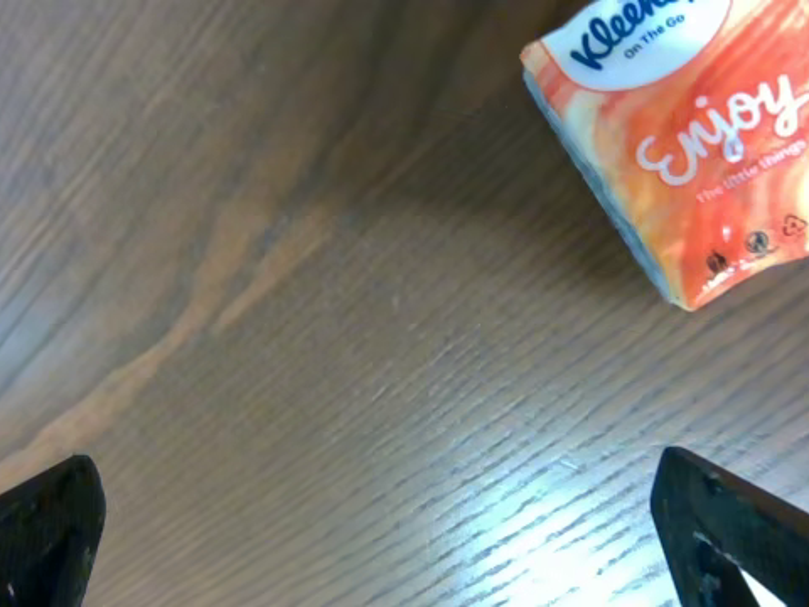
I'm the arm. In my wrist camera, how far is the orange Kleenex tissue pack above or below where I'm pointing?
Up 6.0 centimeters.
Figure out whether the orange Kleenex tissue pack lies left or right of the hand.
Right.
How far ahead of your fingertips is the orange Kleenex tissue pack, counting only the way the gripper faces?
About 4.5 centimeters.
